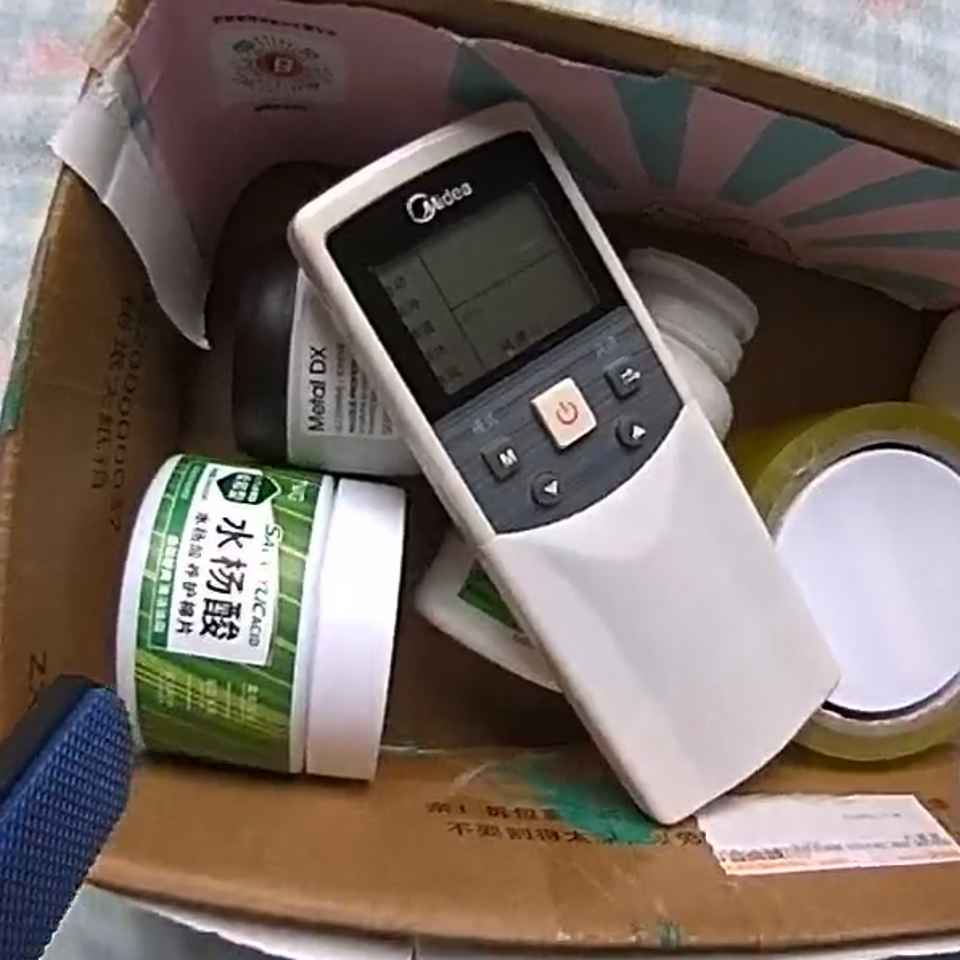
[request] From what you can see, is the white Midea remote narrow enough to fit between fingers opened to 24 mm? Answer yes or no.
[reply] No
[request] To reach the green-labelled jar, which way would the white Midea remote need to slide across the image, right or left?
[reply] left
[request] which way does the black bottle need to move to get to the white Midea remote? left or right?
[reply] right
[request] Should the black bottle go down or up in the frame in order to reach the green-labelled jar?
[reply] down
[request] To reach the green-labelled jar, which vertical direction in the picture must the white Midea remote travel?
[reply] down
